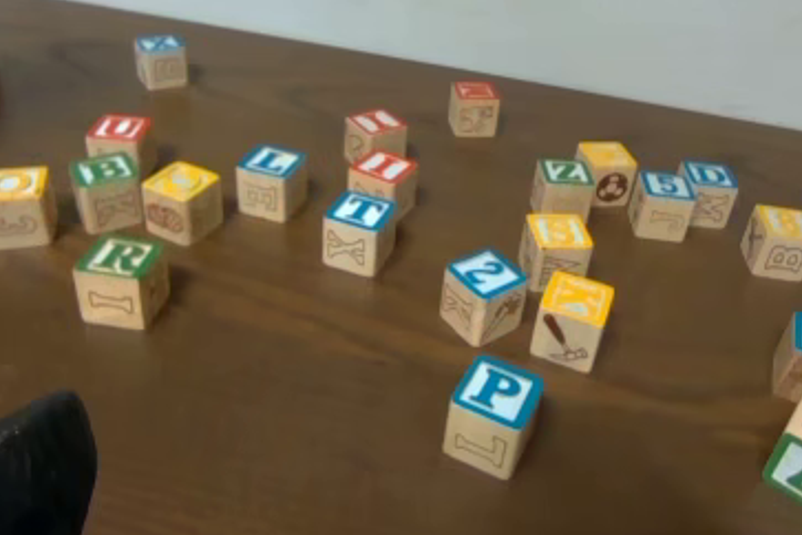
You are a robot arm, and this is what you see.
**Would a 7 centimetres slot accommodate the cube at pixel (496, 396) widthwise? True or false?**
true

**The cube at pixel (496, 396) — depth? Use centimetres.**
27.6 centimetres

